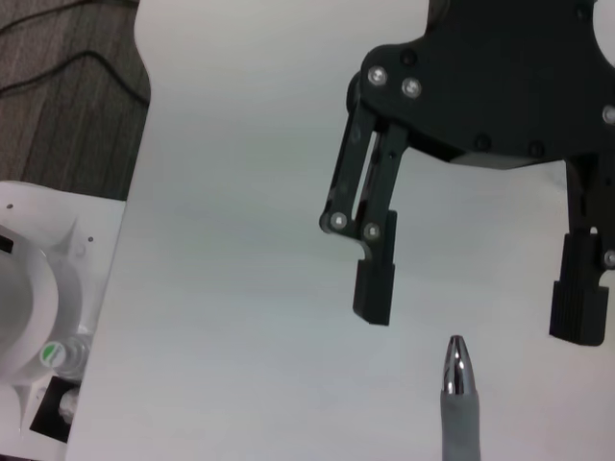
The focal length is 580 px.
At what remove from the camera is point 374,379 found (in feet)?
1.231

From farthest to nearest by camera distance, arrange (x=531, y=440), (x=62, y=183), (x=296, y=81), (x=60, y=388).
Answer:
(x=62, y=183), (x=60, y=388), (x=296, y=81), (x=531, y=440)

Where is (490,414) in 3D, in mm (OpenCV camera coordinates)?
(112, 115, 371)

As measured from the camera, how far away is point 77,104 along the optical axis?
1.285 m

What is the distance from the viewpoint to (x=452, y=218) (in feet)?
1.314

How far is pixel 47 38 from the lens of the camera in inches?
51.85

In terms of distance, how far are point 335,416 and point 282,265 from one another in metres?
0.103

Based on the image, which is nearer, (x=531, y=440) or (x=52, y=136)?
(x=531, y=440)

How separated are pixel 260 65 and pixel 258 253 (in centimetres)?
13.9

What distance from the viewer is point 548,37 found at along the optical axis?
0.169 meters

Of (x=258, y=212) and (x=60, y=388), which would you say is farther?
(x=60, y=388)

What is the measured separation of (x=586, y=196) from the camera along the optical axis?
0.599 feet

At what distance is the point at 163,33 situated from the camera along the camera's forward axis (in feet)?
1.410

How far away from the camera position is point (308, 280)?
389 millimetres

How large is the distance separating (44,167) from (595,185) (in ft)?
4.146

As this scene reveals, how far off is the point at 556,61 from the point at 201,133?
11.28 inches

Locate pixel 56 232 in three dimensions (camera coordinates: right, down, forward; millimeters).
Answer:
(-404, 1, 922)

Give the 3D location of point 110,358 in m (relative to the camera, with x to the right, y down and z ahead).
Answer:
(-0.130, 0.082, 0.377)

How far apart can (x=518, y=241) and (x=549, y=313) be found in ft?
0.168

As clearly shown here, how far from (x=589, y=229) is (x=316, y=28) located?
11.94 inches

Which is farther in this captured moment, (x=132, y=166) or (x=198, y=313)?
(x=132, y=166)

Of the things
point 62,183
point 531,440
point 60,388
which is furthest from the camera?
point 62,183

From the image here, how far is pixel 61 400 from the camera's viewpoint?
77.7 cm
